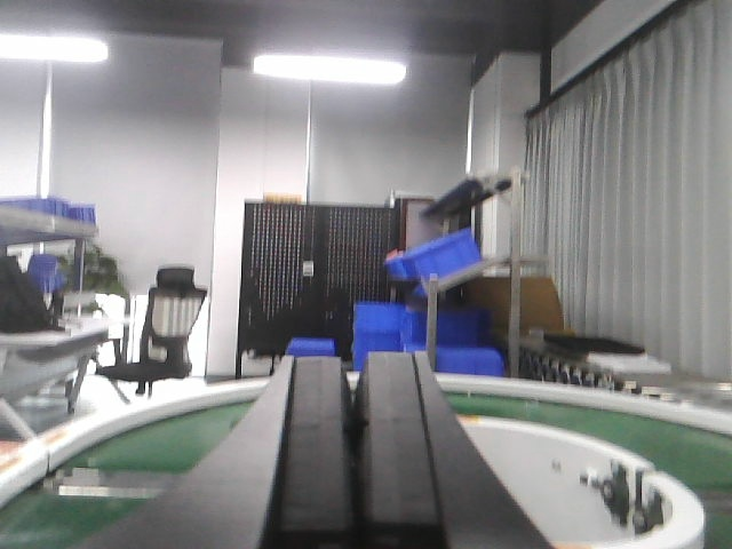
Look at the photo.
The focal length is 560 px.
Question: I'd like to know how much farther the spot at 610,122 is than the spot at 468,392 from where the camera is. Report lengths in meters. Return JSON.
Answer: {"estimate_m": 1.89}

Question: I'd like to know how much farther the spot at 693,180 is than the spot at 603,498 from where the camera is. Report lengths in meters. Return JSON.
Answer: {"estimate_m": 1.74}

Question: I'd like to know how much farther the spot at 660,129 is than the spot at 58,478 from where the camera is. Report lengths in meters. Return JSON.
Answer: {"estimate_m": 2.13}

Question: what is distance of the spot at 414,261 to the camera
Report lengths in meters. Return JSON.
Answer: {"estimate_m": 2.72}

